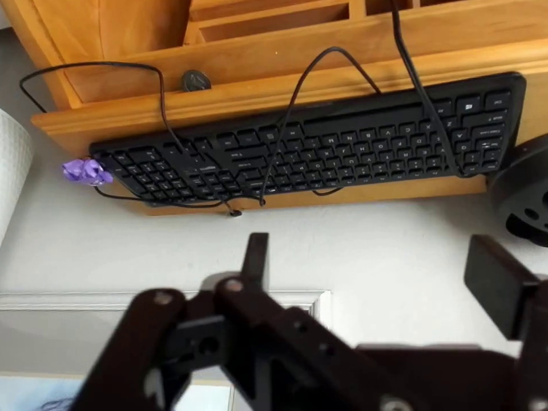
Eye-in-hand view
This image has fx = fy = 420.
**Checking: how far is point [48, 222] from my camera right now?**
0.748 meters from the camera.

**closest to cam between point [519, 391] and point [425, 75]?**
Going with point [519, 391].

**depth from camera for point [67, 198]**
About 0.758 meters from the camera.

